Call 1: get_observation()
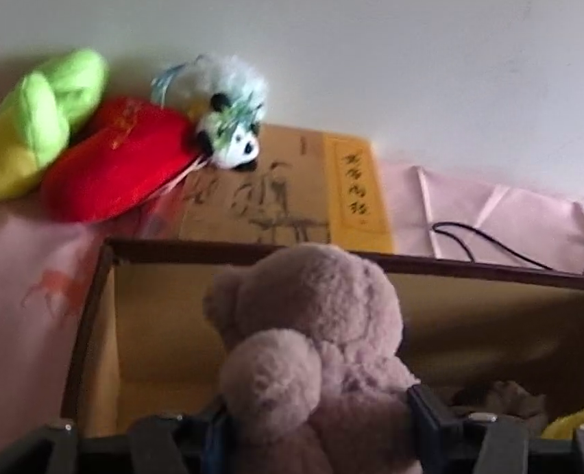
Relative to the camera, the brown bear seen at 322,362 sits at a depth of 0.129m.
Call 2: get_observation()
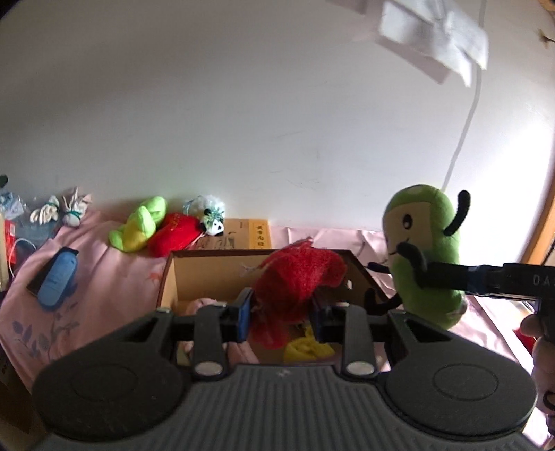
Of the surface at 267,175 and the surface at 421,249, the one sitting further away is the surface at 267,175.
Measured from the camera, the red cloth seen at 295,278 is 0.132m away.
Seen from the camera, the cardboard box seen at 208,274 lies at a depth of 0.421m.
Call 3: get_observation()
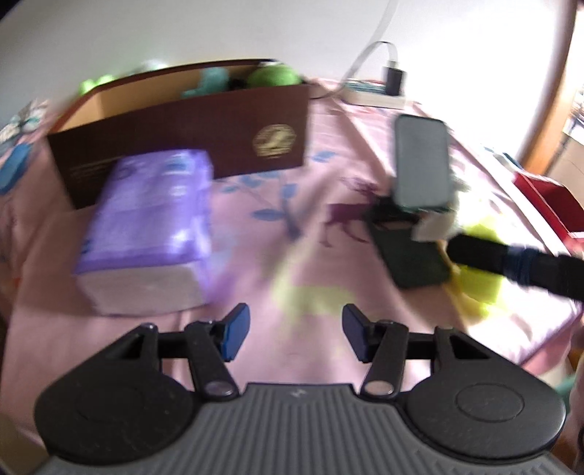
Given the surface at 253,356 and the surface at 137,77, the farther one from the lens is the surface at 137,77.
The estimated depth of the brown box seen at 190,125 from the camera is 0.240m.
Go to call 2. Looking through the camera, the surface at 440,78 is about 0.434m away.
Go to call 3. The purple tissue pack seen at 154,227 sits 0.170m from the camera.
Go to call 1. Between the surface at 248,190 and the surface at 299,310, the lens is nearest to the surface at 299,310.
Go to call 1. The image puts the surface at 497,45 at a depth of 0.480m.
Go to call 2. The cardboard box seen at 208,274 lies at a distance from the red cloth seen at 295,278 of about 0.324m.
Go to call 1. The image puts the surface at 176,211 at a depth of 0.409m.
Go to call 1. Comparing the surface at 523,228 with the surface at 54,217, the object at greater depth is the surface at 523,228.
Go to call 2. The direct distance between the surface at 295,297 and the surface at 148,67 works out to 0.680m.
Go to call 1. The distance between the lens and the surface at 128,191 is 0.384m.
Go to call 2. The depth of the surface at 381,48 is 0.548m.
